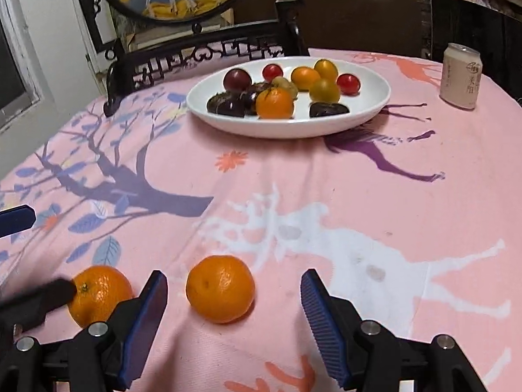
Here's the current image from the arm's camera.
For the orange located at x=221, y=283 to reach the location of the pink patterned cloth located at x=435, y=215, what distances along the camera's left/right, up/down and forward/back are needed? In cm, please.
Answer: right by 15.9 centimeters, up by 3.2 centimeters, forward by 3.2 centimeters
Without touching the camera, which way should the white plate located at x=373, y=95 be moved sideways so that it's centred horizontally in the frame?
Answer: left
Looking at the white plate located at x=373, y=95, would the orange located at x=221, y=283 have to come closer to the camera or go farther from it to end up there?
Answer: farther
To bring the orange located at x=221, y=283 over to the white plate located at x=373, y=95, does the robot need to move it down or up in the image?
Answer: up
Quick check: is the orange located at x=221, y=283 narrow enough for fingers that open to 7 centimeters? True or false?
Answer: true
